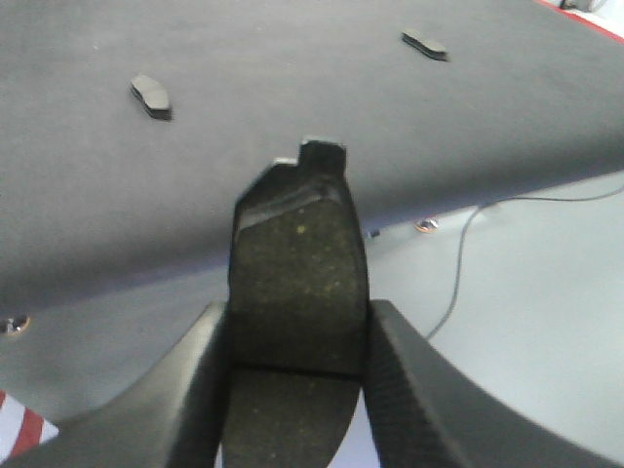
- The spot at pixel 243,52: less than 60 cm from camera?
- Nope.
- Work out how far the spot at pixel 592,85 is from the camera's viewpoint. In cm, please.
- Approximately 74.7 cm.
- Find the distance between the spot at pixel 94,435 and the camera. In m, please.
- Approximately 0.064 m.
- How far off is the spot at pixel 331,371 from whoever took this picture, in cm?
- Approximately 11.3 cm.
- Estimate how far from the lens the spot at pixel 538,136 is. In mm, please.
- Approximately 646 mm.
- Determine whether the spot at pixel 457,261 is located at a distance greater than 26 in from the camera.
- Yep.
